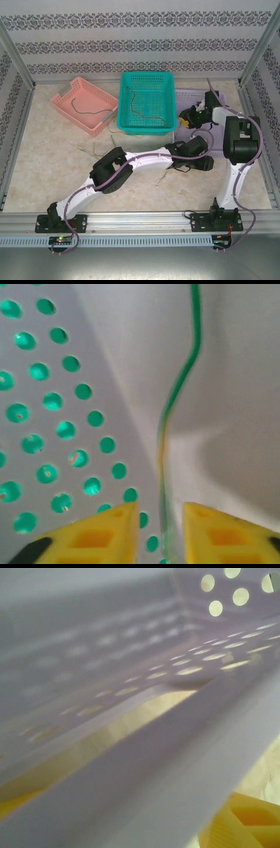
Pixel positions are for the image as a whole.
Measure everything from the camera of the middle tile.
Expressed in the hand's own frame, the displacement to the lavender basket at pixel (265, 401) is 0.032 metres right, 0.048 metres up and 0.001 metres back.
